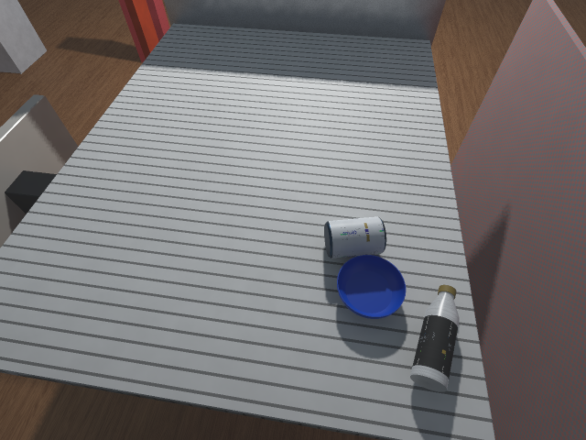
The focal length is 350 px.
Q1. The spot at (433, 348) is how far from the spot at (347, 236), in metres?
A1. 0.23

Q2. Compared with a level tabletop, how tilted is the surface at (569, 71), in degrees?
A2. 90

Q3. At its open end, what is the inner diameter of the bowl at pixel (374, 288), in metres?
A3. 0.12

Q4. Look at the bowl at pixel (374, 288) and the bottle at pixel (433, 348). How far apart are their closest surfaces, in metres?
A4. 0.04

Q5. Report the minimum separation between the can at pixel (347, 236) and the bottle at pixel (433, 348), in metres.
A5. 0.12

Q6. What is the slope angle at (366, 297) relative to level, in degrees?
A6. 0

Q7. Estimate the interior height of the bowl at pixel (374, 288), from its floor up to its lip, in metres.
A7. 0.03

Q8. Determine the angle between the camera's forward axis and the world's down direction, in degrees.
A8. 37

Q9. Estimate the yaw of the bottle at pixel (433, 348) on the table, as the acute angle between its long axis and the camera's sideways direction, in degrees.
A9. 65

